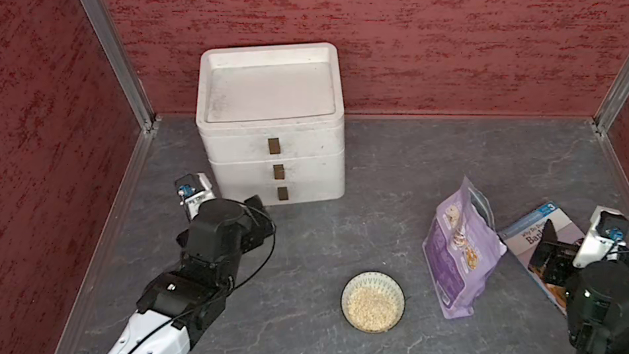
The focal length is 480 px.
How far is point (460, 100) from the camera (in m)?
1.231
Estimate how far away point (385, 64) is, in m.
1.135
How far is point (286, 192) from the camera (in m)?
1.029
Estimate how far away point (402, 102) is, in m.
1.234
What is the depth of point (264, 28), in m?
1.061
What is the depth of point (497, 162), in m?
1.148
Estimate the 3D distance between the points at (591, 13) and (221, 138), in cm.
82.3
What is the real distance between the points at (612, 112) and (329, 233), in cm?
80.2
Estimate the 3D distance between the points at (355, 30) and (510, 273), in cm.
61.2
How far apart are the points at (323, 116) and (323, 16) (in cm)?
27.5
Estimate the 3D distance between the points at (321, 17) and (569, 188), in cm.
67.8
